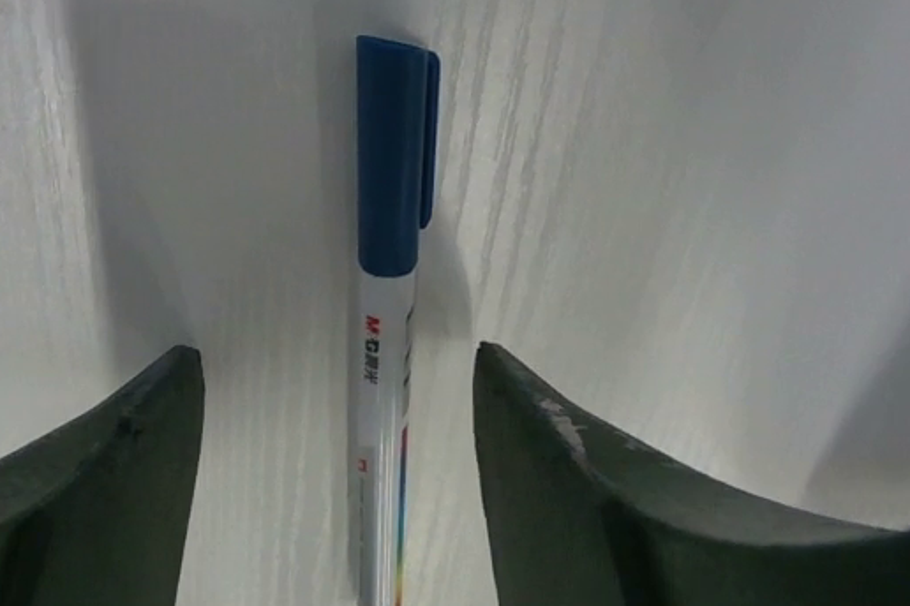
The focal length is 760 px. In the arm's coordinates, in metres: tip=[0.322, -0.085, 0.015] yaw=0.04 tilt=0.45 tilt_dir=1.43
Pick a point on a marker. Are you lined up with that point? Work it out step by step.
Marker: pixel (397, 66)
Going straight down, the gripper lands at: (334, 352)
Error right in the image ≈ 0.010 m
Error up in the image ≈ 0.058 m
Image right, in the arm's axes = (cos(yaw), sin(yaw)) = (cos(0.04), sin(0.04)) = (0.999, 0.040)
Image up, in the arm's axes = (-sin(yaw), cos(yaw)) = (-0.040, 0.999)
Move = error right * image right + error up * image up = 0.010 * (0.999, 0.040) + 0.058 * (-0.040, 0.999) = (0.008, 0.058) m
New position = tip + move = (0.322, -0.085) + (0.008, 0.058) = (0.330, -0.027) m
Distance to move = sqrt(0.008^2 + 0.058^2) = 0.059 m
Lined up (within 0.02 m)? 0.059 >= 0.02, so no
